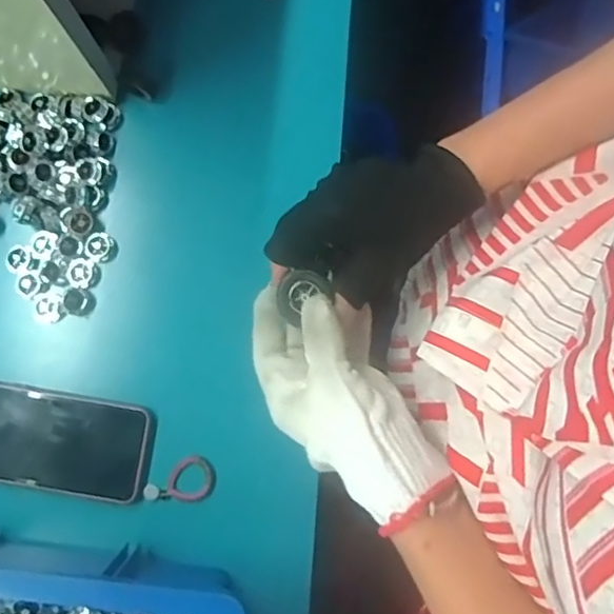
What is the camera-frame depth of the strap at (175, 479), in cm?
51.7
